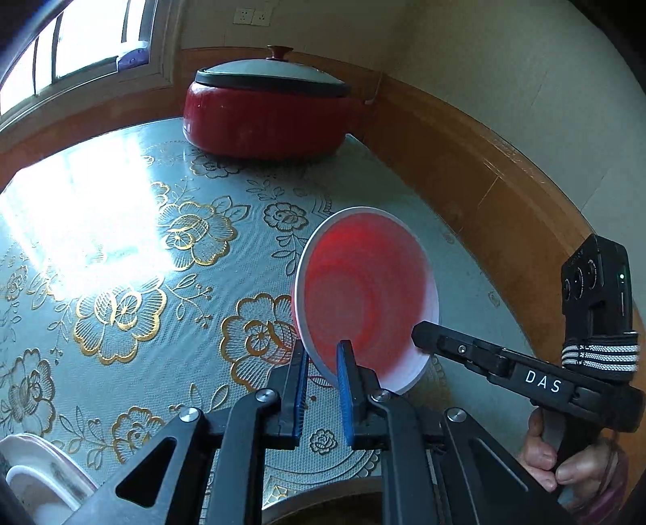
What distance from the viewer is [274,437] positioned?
0.205 ft

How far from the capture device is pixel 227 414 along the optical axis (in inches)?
2.72

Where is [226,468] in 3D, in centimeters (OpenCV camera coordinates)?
(-2.3, 4.5, 4.4)

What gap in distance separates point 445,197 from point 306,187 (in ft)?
3.298

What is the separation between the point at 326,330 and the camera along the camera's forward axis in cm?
15.1

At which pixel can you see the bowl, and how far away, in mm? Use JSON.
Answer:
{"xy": [363, 283], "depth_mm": 168}

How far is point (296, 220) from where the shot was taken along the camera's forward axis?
11.64 inches

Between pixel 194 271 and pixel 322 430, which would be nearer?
pixel 322 430

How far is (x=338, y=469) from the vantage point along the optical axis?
145 millimetres

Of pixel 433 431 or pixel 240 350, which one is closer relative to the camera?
pixel 433 431

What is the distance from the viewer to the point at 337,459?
0.150 metres

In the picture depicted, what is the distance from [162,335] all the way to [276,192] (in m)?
0.237

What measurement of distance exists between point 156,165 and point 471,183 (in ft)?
3.829

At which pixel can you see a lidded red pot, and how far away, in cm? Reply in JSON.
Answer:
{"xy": [267, 117], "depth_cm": 30.0}

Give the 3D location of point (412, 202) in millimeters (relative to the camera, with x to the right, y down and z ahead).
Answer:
(165, -140, 411)

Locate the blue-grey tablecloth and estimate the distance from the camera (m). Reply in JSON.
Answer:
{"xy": [121, 242], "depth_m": 0.209}

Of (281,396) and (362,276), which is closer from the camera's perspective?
(281,396)

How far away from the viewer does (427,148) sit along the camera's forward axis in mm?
1063

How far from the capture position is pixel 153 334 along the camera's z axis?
0.168 m

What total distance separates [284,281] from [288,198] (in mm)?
139
